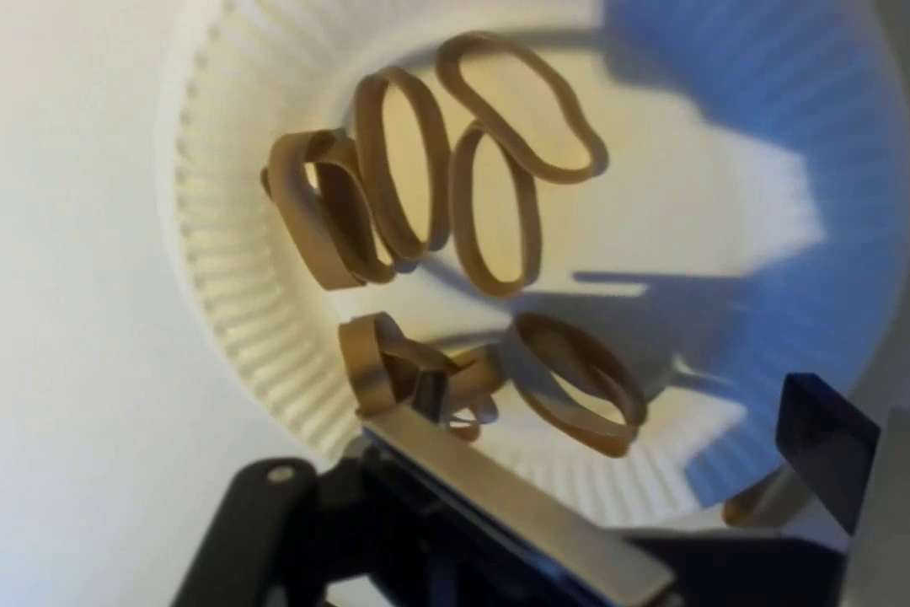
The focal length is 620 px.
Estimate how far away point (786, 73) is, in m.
0.168
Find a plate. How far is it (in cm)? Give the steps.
Pixel: (727, 249)
Opposite edges: (175, 262), (907, 262)
Span in the image = 907 − 175 = 732 px
True span ≈ 23.5 cm
Depth = focal length × true span / span in the image = 620 × 23.5 / 732 = 19.9 cm
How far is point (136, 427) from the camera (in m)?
0.265
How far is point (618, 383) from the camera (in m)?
0.209
